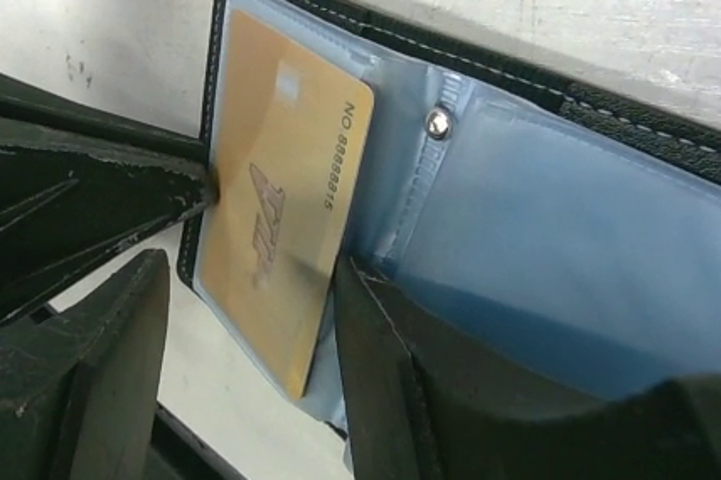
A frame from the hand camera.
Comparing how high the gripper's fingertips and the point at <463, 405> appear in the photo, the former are higher.
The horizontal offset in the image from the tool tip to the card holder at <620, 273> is 6 centimetres right.
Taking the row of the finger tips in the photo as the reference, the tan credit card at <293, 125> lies above it.
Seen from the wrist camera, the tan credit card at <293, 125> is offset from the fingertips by 1 centimetre right.
